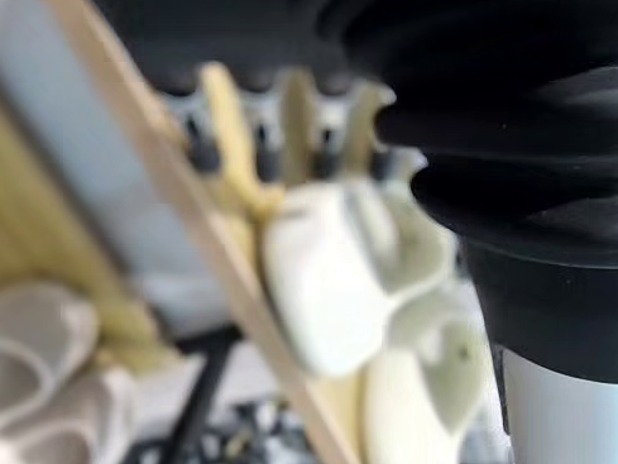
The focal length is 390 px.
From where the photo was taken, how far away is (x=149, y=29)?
3.54 inches

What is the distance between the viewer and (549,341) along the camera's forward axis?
0.086 m

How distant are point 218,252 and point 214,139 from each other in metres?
0.051

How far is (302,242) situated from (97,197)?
0.310 meters

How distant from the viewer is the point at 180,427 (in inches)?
12.91

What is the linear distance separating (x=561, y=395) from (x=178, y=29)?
0.393 feet

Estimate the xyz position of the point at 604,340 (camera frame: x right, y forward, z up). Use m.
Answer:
(0.060, 0.079, -0.022)

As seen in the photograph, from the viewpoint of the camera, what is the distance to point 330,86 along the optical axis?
0.111 metres

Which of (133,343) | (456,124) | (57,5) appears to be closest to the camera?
(456,124)

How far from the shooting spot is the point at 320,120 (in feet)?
0.432

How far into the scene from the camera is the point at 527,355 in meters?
0.093

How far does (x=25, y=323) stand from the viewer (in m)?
0.352

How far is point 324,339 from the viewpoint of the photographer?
0.627 feet

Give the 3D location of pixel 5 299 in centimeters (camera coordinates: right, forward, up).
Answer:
(-27.7, 36.4, -6.2)

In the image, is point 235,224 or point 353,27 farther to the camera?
point 235,224

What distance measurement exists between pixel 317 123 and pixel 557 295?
0.087m

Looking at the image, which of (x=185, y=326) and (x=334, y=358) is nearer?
(x=334, y=358)
